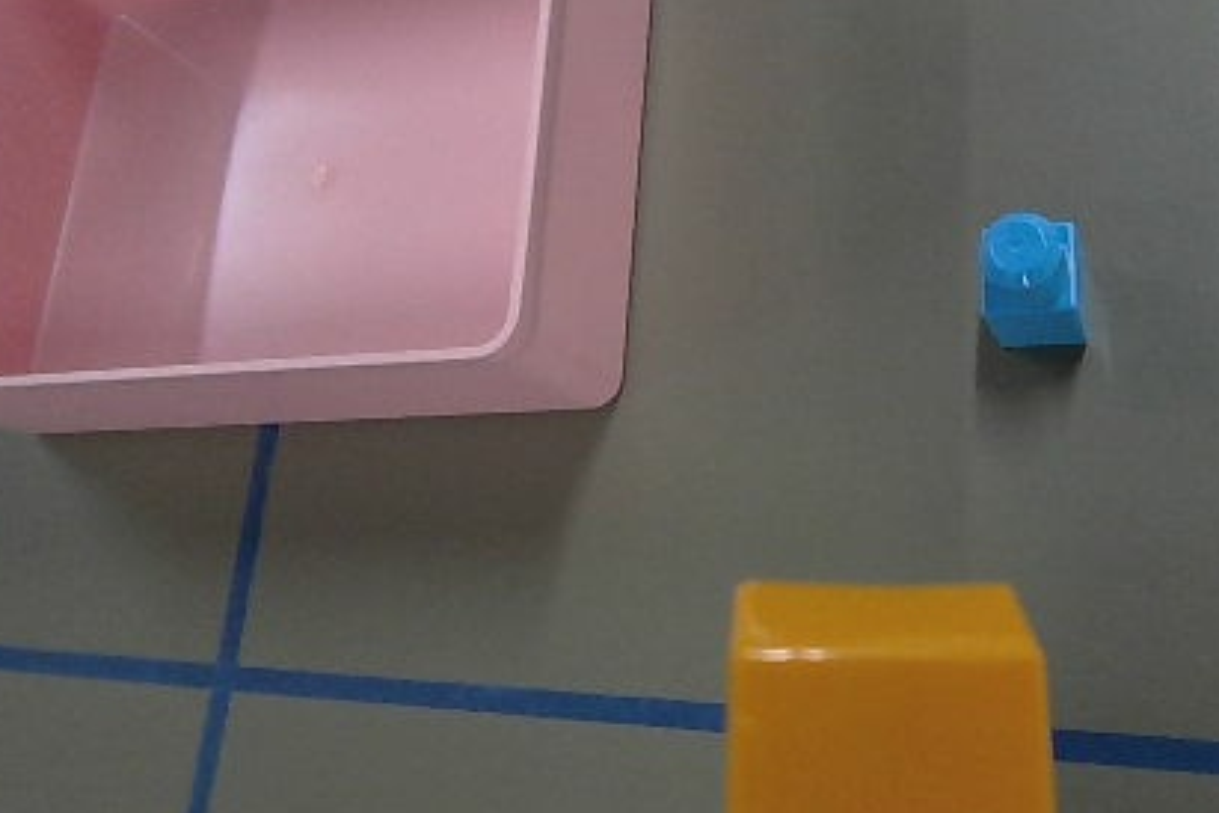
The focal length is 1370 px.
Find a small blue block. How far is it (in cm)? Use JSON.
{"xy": [1030, 253], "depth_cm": 43.7}
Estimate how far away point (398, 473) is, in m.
0.553
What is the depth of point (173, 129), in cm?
65.5
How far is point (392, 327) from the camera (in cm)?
57.5
